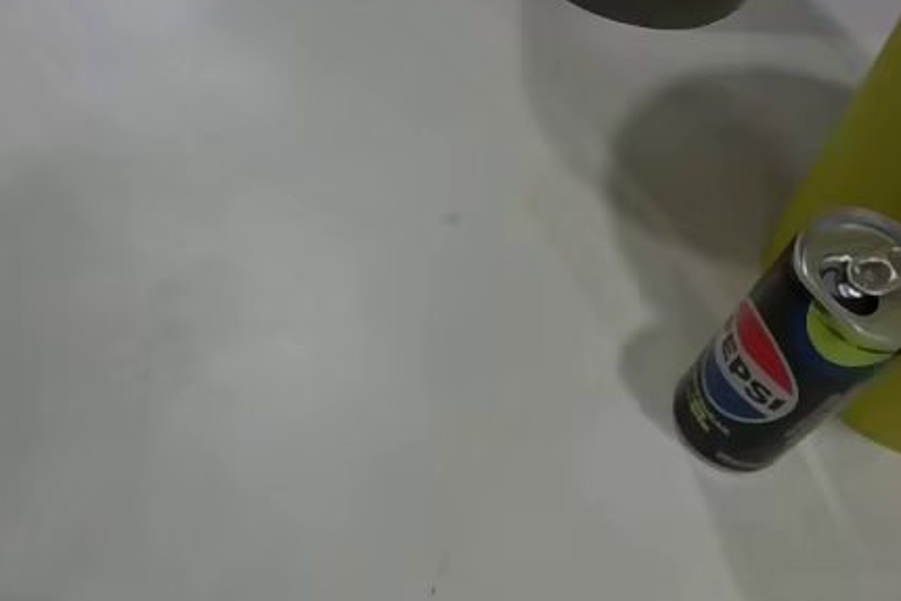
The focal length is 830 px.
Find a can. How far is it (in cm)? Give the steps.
Pixel: (847, 298)
Edge pixels: (757, 282), (849, 398)
Size in pixels = sqrt((849 - 757)^2 + (398 - 282)^2) = 148 px
True size ≈ 4.9 cm
Depth = focal length * true size / size in pixels = 830 * 4.9 / 148 = 27.5 cm
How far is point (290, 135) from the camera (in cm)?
37.3
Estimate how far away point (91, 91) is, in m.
0.359
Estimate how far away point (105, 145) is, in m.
0.346
